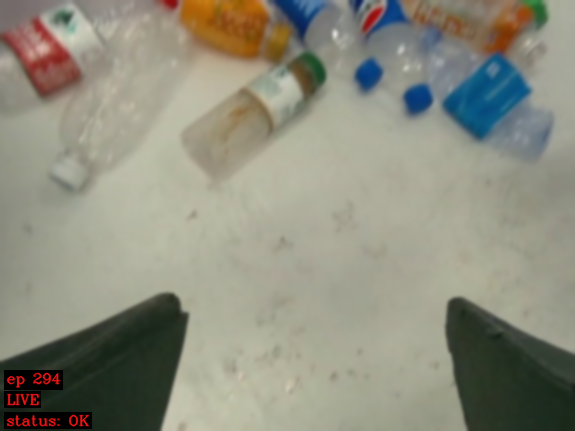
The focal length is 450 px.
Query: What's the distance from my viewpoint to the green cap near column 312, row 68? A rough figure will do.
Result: It's about 47 centimeters away.
